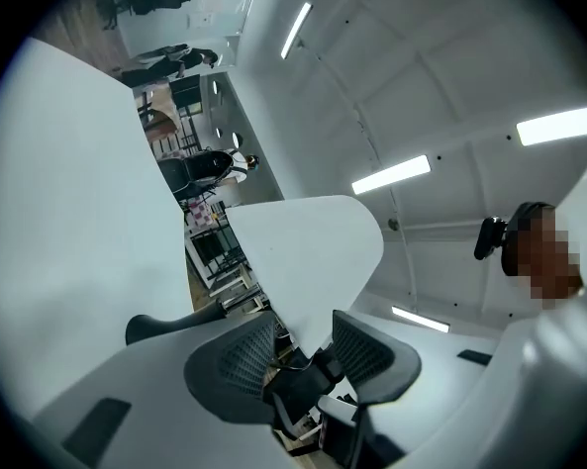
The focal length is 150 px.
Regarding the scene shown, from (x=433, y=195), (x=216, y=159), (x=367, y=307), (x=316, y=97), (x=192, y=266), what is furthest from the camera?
(x=367, y=307)

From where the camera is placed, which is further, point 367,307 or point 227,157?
point 367,307

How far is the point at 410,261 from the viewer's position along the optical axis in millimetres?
2268

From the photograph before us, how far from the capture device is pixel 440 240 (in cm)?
175.9

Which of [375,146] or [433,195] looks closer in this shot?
[433,195]

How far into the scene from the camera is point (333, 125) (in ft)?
9.312

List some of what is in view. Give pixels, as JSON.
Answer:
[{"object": "dark stem", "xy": [305, 369]}, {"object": "shade", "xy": [303, 248]}]

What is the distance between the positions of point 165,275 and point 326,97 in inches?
158.53

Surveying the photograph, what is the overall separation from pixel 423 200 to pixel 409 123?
1.286 m

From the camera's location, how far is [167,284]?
285 mm

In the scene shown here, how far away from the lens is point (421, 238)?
204.8 centimetres

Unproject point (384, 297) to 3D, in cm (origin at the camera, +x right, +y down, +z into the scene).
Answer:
(216.9, 151.9, 306.5)

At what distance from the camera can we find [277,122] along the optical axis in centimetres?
317.1

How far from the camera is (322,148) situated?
11.181ft

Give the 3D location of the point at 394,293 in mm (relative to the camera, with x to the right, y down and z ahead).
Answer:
(2376, 1405, 2966)

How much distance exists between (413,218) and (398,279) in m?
1.426

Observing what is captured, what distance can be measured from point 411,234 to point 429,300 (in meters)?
1.505

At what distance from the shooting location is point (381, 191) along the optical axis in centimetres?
252.3
